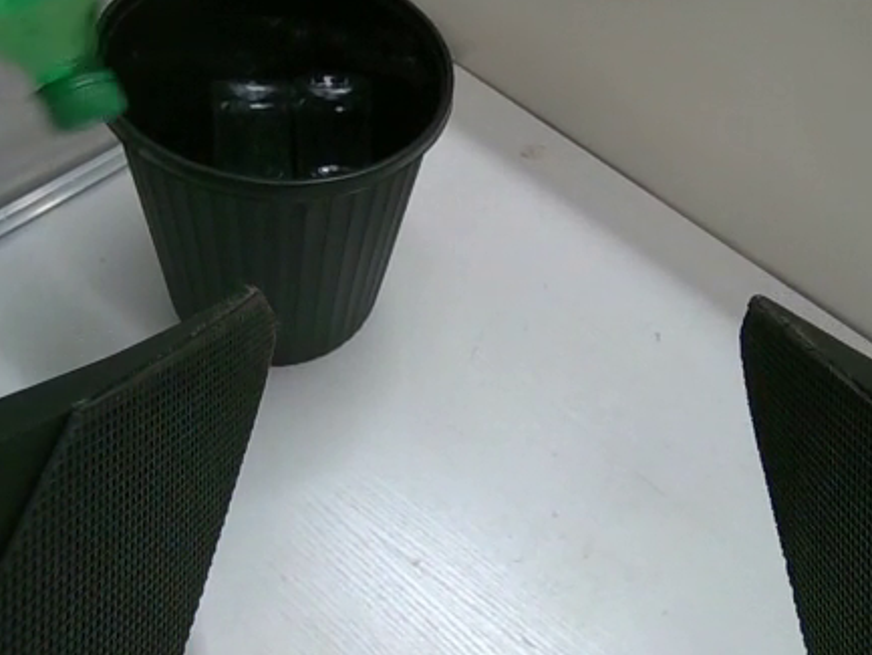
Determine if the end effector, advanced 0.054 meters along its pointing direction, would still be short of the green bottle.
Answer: yep
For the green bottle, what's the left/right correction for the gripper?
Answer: 0.157 meters to the left
